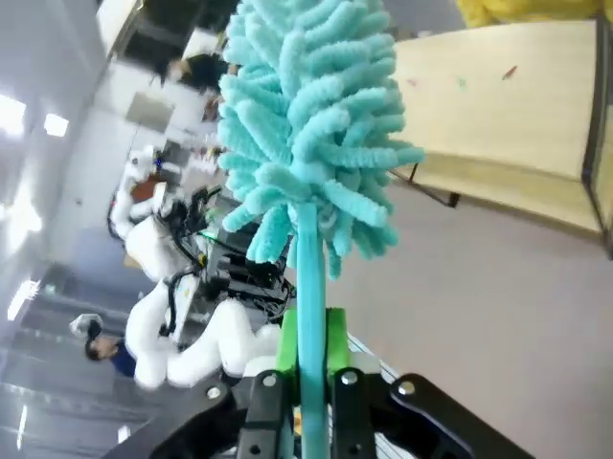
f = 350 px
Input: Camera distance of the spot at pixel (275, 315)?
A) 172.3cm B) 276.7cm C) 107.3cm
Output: B)
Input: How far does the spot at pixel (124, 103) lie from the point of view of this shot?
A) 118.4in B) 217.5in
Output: B)
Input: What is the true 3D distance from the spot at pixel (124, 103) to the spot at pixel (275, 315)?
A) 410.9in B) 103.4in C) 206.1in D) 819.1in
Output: C)
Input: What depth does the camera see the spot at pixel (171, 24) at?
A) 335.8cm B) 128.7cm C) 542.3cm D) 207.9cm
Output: C)
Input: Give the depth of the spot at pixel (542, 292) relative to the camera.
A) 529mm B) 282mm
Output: A)
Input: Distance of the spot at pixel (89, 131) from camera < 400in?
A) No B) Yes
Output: B)
